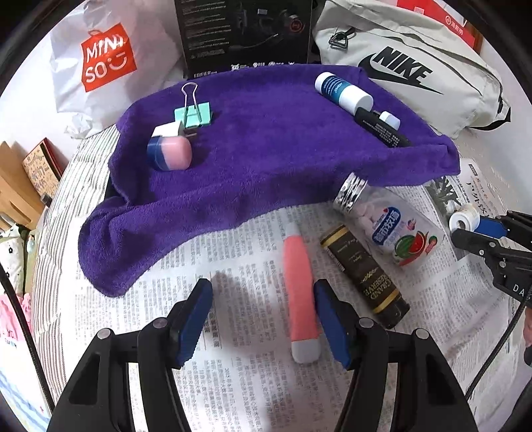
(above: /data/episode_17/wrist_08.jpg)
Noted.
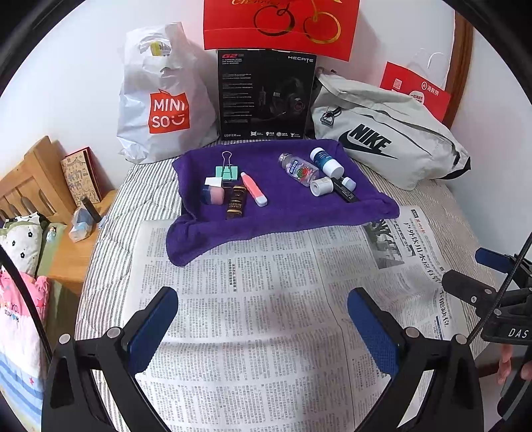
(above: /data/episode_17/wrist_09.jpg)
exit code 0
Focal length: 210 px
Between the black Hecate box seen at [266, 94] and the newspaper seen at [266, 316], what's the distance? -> 43.3 cm
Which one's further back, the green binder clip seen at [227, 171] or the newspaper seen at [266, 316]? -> the green binder clip
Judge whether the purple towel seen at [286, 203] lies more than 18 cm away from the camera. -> yes
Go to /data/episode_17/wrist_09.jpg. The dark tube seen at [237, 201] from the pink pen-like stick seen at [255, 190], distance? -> 3.8 cm
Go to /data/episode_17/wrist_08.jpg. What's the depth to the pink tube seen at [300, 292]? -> 11.3 cm
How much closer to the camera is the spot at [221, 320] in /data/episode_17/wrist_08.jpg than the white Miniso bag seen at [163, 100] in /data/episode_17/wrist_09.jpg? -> 17.9 cm
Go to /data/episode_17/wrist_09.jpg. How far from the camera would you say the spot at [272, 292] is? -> 25.0 cm
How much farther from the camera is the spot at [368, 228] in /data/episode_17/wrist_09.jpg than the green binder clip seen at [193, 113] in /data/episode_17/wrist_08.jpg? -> 13.1 cm
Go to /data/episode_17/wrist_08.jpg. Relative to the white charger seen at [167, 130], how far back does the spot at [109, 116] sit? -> 5.8 cm
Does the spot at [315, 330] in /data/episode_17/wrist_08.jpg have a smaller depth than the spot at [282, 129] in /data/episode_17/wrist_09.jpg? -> yes
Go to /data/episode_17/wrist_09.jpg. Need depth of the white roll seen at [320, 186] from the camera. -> 33.4 cm
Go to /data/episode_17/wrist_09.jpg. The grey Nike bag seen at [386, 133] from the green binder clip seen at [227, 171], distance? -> 35.1 cm
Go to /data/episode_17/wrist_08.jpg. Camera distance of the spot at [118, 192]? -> 12.6 cm
